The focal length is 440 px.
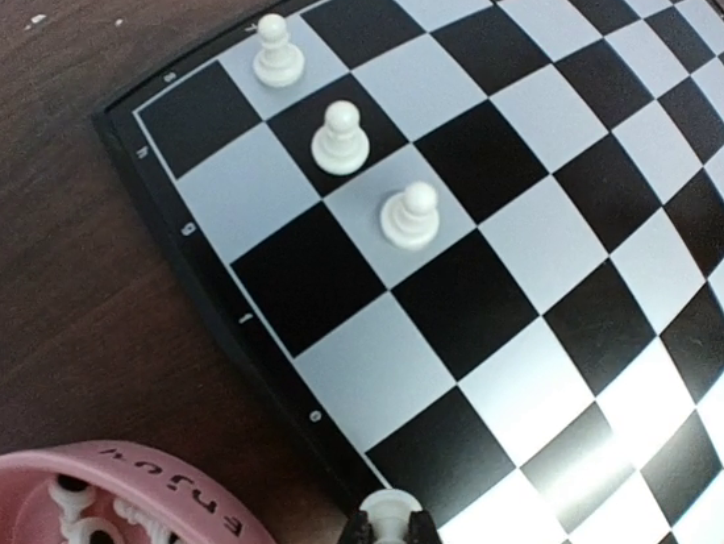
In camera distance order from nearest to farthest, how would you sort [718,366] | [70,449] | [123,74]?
[70,449], [718,366], [123,74]

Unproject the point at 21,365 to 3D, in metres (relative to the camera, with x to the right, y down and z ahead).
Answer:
(-0.126, 0.032, 0.128)

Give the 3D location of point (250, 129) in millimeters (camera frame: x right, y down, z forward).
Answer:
(-34, -43, 127)

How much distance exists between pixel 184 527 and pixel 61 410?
0.251 feet

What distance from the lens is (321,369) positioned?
0.379ft

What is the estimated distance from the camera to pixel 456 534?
0.356 ft

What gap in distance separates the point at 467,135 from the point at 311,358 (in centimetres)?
8.1

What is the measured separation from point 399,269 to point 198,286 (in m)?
0.056

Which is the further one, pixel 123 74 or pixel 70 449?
pixel 123 74

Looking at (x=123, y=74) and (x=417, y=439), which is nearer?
(x=417, y=439)

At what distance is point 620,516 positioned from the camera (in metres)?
0.110

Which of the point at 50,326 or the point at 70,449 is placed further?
the point at 50,326

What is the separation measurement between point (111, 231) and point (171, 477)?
84mm

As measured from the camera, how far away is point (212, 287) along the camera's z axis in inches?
4.66

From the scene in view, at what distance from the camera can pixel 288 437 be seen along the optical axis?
0.114 metres

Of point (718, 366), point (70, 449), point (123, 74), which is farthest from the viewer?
point (123, 74)

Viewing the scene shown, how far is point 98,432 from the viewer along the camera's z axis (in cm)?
12.5

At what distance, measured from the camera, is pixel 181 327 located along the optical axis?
0.434ft

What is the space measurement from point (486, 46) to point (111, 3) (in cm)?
16.4

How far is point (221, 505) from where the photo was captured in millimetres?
110

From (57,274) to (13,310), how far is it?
0.025 m

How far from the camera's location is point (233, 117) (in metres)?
0.128

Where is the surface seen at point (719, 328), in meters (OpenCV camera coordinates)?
(0.127, 0.018, 0.121)
